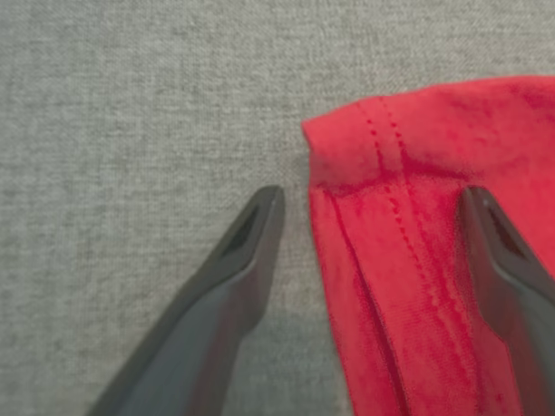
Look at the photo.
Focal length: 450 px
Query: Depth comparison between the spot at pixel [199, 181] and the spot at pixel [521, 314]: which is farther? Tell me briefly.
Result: The spot at pixel [199, 181] sits farther back.
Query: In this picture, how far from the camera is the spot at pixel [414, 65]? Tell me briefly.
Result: 10.5cm.
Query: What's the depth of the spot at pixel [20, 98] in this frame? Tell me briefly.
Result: That's 10.9cm.
